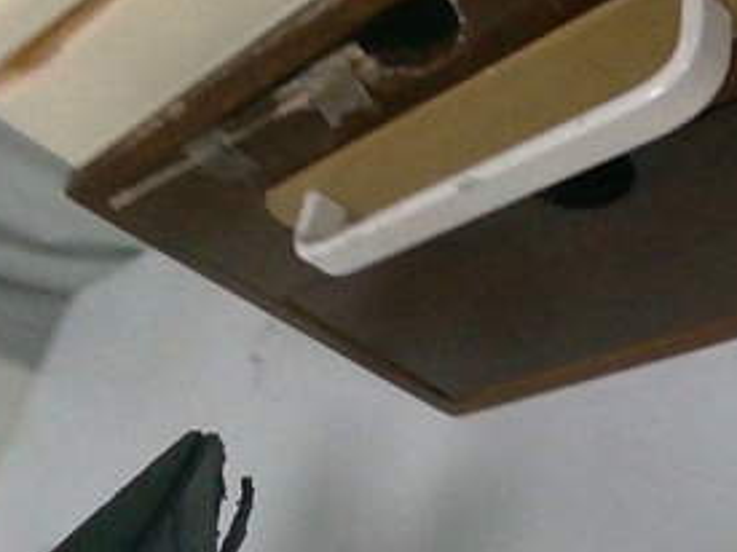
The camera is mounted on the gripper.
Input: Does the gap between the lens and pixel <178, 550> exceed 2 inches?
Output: Yes.
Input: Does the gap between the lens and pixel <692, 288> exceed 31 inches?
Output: No.
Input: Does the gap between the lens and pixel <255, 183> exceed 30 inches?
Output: No.
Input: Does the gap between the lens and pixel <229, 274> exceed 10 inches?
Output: Yes.
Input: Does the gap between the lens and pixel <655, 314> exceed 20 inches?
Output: No.
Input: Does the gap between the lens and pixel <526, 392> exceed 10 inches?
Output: Yes.
